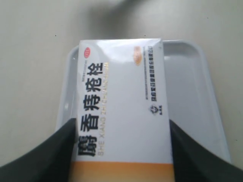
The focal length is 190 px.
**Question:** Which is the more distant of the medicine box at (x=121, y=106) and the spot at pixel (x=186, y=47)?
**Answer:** It's the spot at pixel (x=186, y=47).

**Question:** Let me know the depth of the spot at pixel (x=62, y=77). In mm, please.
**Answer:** 264 mm, roughly.

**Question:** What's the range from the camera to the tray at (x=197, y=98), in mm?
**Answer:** Close to 238 mm.

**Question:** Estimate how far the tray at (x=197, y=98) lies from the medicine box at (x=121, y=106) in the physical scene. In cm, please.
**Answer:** I get 17 cm.

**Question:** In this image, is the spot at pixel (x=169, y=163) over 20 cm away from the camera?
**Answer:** No

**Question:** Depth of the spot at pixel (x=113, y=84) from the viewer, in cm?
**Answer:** About 10 cm from the camera.

